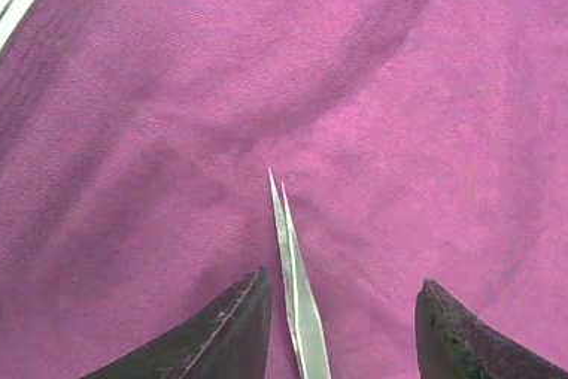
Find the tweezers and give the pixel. (306,346)
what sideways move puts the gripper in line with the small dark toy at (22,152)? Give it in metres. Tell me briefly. I don't see the small dark toy anywhere in the frame.
